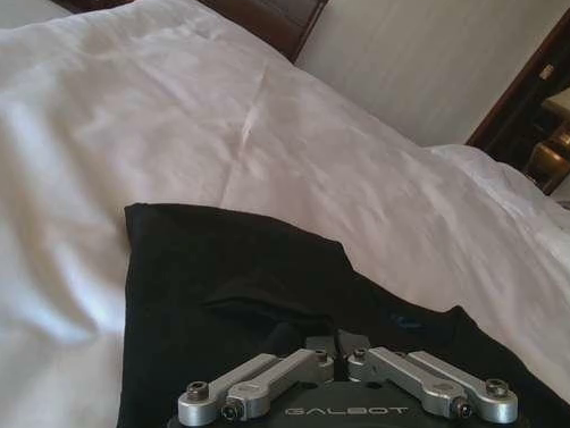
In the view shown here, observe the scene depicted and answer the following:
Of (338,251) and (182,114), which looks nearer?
(338,251)

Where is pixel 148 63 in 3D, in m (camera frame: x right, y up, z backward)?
(-0.194, 0.214, -0.660)

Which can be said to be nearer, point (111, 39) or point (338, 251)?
point (338, 251)

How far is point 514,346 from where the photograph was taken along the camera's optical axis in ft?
1.669

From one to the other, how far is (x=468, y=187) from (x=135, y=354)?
1.172 meters

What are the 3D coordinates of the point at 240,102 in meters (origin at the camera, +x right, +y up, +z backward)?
(-0.066, 0.165, -0.682)

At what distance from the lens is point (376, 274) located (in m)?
0.457

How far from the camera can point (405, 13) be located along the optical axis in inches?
125.03

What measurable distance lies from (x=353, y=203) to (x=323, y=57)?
2.937 metres

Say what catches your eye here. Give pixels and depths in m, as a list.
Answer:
- black T-shirt (227, 268): 0.306 m

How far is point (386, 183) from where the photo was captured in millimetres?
777

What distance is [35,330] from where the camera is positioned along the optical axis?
0.209 m

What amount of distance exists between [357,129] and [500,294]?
497mm

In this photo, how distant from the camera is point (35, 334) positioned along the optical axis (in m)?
0.207

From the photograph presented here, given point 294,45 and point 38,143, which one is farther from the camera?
point 294,45

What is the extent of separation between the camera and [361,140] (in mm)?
939

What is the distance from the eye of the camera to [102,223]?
0.994 feet

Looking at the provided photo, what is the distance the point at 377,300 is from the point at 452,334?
10.2 cm
